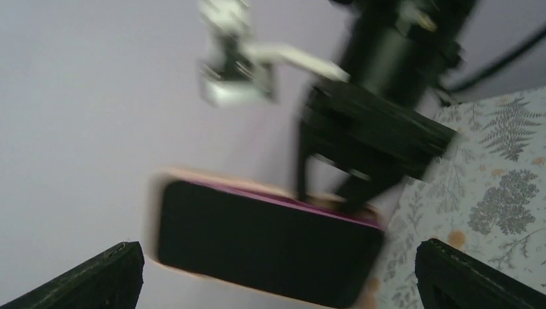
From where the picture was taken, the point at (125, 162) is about 44.8 cm away.
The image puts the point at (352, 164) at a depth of 16.0 cm.
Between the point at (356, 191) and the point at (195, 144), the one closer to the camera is the point at (356, 191).
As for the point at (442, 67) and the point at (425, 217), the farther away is the point at (425, 217).
